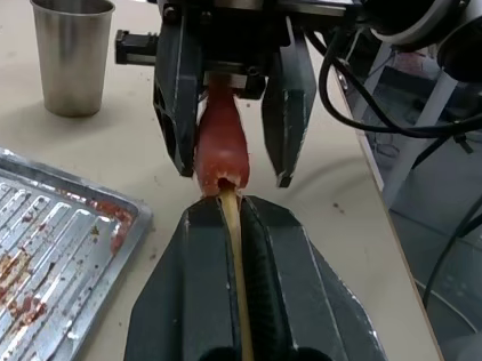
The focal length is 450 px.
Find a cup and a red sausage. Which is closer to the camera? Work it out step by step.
Cup: at (71, 19), depth ≈ 31.8 cm
Red sausage: at (221, 152), depth ≈ 12.7 cm
Comparison: 12.7 < 31.8
Closer: red sausage
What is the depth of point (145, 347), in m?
0.061
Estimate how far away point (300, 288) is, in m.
0.066
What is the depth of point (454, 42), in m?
0.284
